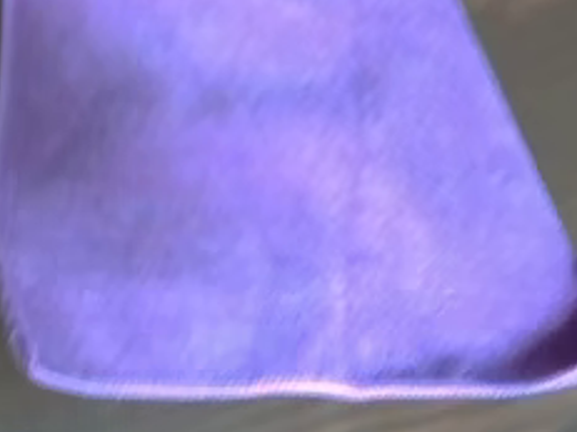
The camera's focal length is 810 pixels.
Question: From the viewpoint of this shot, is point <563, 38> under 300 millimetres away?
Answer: nope

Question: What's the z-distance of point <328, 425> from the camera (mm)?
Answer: 311

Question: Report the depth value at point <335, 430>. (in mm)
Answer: 312

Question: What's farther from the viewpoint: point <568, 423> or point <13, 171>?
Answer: point <568, 423>

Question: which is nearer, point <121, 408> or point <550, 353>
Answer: point <121, 408>

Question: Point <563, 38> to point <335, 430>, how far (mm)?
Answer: 220

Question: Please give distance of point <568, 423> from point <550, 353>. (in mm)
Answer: 36

